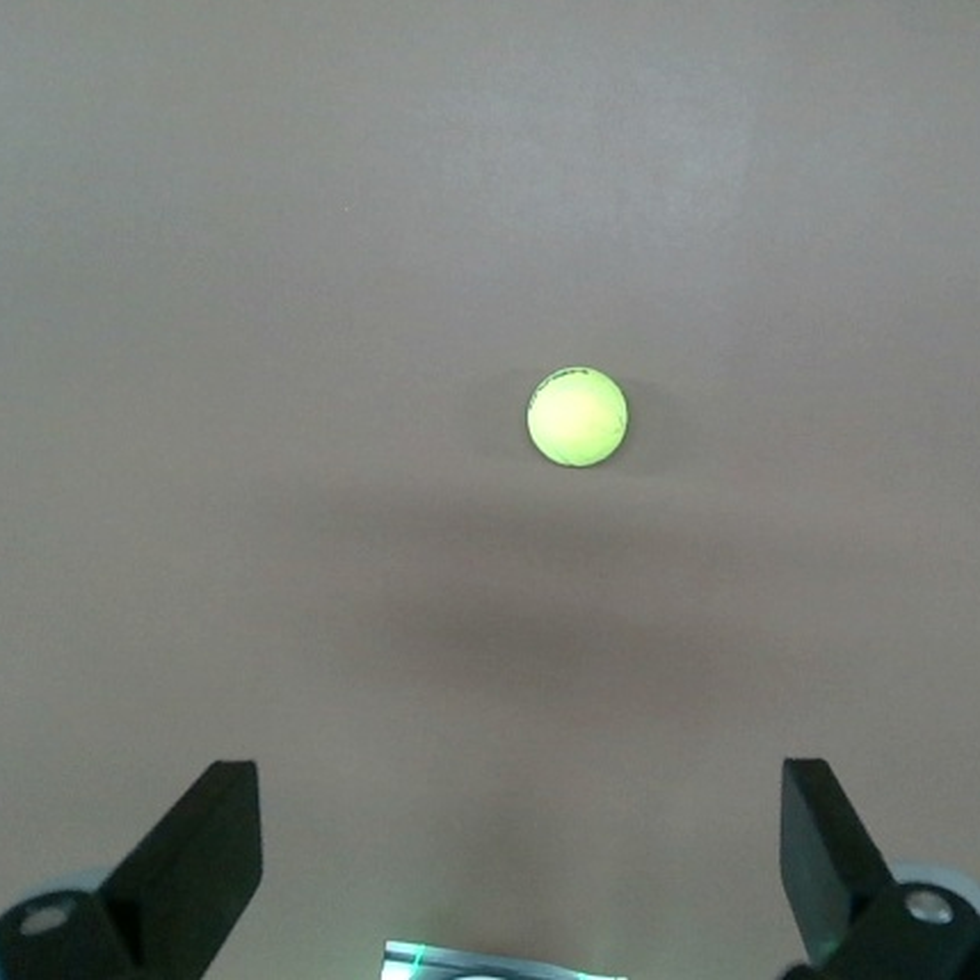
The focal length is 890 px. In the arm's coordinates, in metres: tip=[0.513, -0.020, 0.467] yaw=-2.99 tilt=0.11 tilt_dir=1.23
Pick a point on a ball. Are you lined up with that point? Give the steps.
Ball: pixel (576, 416)
Spot straight below the gripper: (598, 414)
Gap right in the picture ≈ -0.014 m
Gap up in the picture ≈ -0.001 m
Picture right, in the arm's axes = (cos(yaw), sin(yaw)) = (cos(-2.99), sin(-2.99)) = (-0.989, -0.151)
Picture up, in the arm's axes = (-sin(yaw), cos(yaw)) = (0.151, -0.989)
Move = gap right · picture right + gap up · picture up = -0.014 · (-0.989, -0.151) + (-0.001) · (0.151, -0.989) = (0.014, 0.003) m
New position = tip + move = (0.513, -0.020) + (0.014, 0.003) = (0.527, -0.017) m
Distance to move = √(0.014² + 0.003²) = 0.014 m
Lined up (within 0.02 m)? 0.014 < 0.02, so yes
